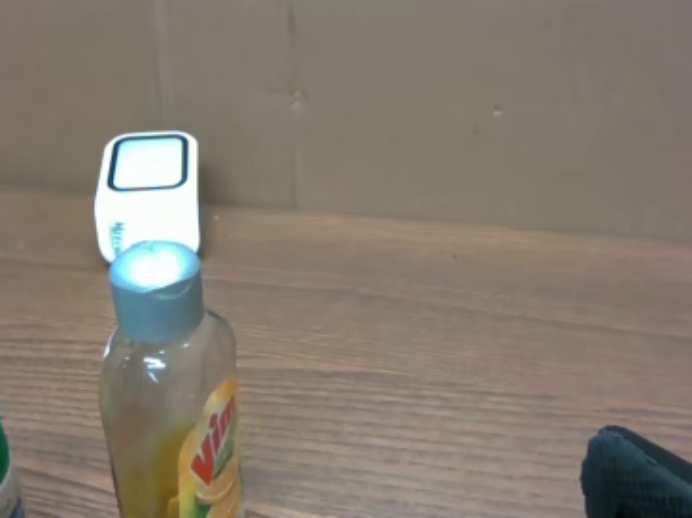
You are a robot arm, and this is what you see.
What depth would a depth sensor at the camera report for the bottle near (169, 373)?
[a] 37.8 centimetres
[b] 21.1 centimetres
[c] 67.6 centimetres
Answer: [b]
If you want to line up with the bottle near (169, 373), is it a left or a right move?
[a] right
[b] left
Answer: [b]
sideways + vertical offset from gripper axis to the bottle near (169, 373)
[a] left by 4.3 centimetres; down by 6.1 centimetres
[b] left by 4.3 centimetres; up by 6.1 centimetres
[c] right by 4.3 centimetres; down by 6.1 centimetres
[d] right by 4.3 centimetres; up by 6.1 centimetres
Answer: [a]
